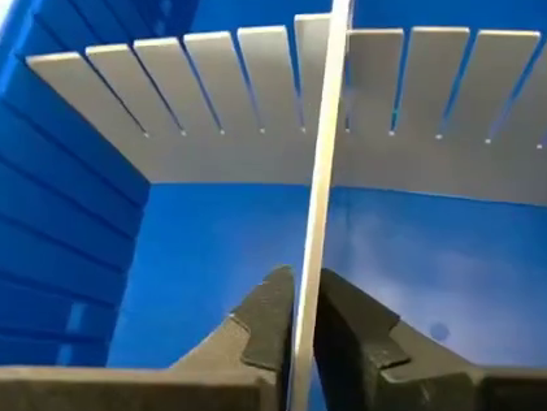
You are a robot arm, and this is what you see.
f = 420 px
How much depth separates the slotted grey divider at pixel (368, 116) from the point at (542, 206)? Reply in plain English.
Taking the slotted grey divider at pixel (368, 116) as the reference, the point at (542, 206) is farther away by 4.5 cm.
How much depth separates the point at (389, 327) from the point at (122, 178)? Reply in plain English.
Taking the point at (389, 327) as the reference, the point at (122, 178) is farther away by 26.5 cm.
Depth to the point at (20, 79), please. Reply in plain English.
From where the picture was taken, the point at (20, 79) is about 24.8 cm away.
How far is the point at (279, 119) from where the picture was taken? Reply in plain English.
The estimated depth of the point at (279, 119) from the camera is 27.1 cm.
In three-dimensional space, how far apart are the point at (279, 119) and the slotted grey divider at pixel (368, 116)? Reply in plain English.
The point at (279, 119) and the slotted grey divider at pixel (368, 116) sit about 5.5 cm from each other.
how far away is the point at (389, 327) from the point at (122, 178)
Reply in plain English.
The distance from the point at (122, 178) to the point at (389, 327) is 30.3 cm.
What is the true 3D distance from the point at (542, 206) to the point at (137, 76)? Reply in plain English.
The segment joining the point at (542, 206) and the point at (137, 76) has a length of 29.5 cm.
